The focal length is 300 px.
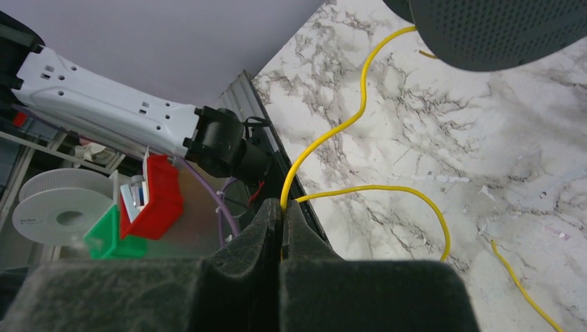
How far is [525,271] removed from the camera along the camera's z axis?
251 mm

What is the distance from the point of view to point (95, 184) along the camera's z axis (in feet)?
2.246

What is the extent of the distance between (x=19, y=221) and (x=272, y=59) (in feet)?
2.131

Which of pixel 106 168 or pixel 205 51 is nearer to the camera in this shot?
pixel 205 51

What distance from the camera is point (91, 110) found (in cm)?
35.6

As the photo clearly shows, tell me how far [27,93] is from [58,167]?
8.002 feet

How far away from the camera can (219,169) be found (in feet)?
1.400

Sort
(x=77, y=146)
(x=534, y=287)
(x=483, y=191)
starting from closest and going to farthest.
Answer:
(x=534, y=287) → (x=483, y=191) → (x=77, y=146)

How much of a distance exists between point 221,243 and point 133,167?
2.210 metres

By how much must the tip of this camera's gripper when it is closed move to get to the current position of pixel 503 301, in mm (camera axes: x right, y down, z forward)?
(183, 95, 103)

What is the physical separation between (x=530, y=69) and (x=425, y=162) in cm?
13.9

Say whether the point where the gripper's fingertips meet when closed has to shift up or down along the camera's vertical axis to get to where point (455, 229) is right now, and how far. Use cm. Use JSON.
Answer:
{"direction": "down", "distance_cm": 4.3}

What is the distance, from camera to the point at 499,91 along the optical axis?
0.318 metres

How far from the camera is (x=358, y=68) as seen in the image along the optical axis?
0.466m

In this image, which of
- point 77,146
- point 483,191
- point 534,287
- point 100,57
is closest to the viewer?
point 534,287

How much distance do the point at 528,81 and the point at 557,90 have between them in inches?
1.04

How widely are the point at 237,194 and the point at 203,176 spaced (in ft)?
0.455

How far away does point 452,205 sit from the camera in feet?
1.006

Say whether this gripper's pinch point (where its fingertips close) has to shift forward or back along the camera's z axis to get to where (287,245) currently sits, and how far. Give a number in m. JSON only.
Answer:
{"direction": "back", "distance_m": 0.063}

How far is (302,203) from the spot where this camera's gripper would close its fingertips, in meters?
0.295

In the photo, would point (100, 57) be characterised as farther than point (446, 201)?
Yes

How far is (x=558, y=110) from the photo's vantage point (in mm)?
278

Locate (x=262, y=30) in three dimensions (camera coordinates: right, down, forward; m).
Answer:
(-0.070, -0.297, 0.645)

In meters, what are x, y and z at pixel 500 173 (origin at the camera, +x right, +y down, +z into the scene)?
(0.200, 0.005, 0.290)

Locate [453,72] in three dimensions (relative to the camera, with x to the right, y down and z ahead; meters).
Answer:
(0.192, -0.116, 0.361)

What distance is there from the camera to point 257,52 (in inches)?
26.62
